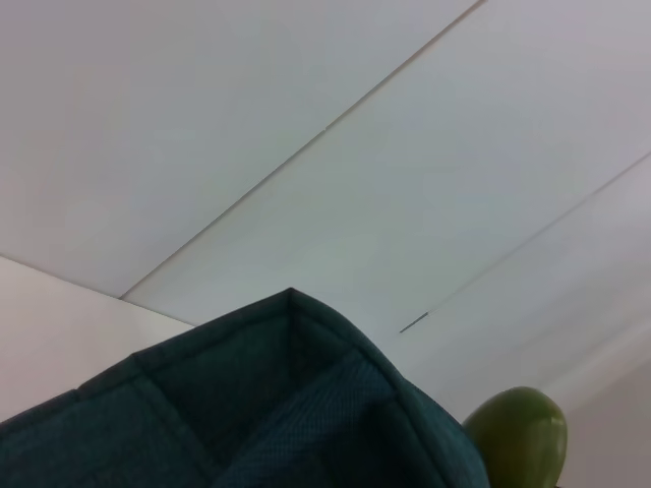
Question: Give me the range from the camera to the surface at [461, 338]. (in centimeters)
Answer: around 87.3 centimetres

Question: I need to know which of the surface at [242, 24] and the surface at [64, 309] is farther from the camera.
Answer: the surface at [64, 309]

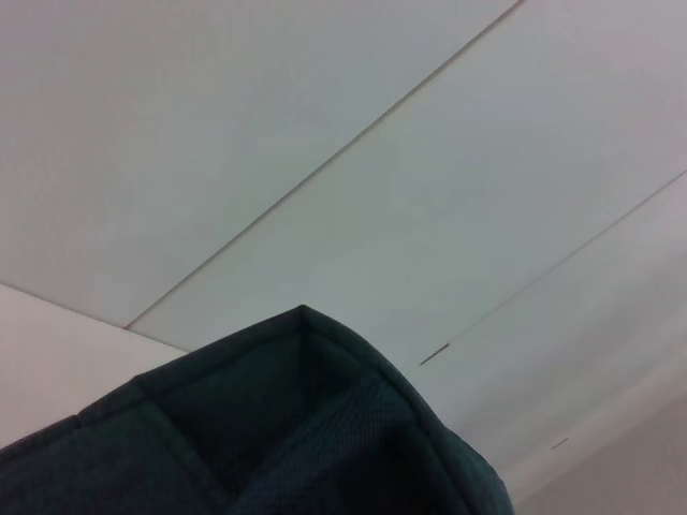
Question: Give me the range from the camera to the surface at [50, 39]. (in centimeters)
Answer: around 31.4 centimetres

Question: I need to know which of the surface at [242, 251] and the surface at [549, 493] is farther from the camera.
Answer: the surface at [549, 493]

